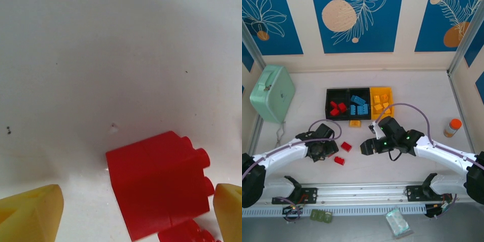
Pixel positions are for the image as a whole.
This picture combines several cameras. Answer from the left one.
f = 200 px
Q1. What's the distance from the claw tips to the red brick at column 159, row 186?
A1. 0.7 inches.

